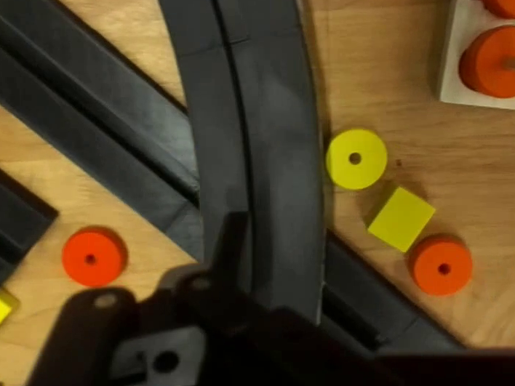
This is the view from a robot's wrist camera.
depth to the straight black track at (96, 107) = 31.2 centimetres.
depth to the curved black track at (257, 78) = 26.8 centimetres.
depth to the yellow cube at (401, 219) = 31.7 centimetres.
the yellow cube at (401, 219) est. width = 2.9 centimetres.
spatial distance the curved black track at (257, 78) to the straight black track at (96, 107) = 10.7 centimetres.
